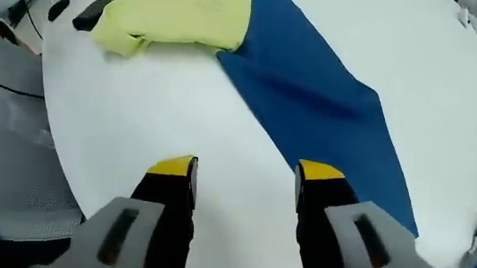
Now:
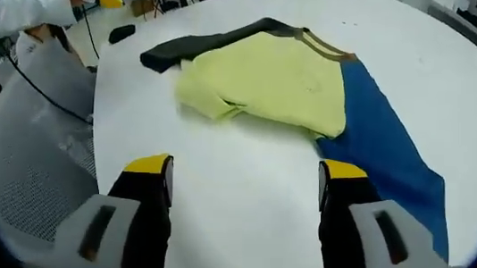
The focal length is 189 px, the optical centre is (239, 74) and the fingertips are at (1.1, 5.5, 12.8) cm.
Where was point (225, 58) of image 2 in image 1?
out of view
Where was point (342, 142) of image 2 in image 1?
[245, 55]
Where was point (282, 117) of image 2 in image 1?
[179, 37]
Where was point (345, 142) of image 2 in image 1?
[248, 55]
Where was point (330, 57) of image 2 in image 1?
out of view
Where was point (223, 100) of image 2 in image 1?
[130, 35]
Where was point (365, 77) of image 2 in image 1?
out of view
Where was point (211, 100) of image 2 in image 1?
[120, 38]
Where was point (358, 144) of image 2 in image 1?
[265, 56]
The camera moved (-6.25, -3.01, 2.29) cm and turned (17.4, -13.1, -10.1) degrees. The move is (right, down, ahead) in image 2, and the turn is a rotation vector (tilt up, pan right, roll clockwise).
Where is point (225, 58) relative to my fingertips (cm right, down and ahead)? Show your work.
Match in image 1: out of view, so can't triangulate
Estimated depth ≈ 26.6 cm
Right of the camera = (x - centre x) · depth / focal length = (225 - 239) · 26.6 / 189 = -2.0 cm
Down from the camera = (y - centre y) · depth / focal length = (58 - 74) · 26.6 / 189 = -2.3 cm
From the fingertips = (right, down, depth) - fingertips = (-2.0, -2.3, 26.6) - (1.1, 5.5, 12.8) = (-3.1, -7.8, 13.8) cm
Between the fingers? no
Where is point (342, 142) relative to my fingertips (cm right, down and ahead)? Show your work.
Match in image 1: (245, 55)
Lens distortion: too large to triangulate
Estimated depth ≈ 17.4 cm
Right of the camera ≈ 11.3 cm
Down from the camera ≈ 7.5 cm
From the fingertips = (right, down, depth) - fingertips = (11.3, 7.5, 17.4) - (1.1, 5.5, 12.8) = (10.2, 2.0, 4.6) cm
Between the fingers? no
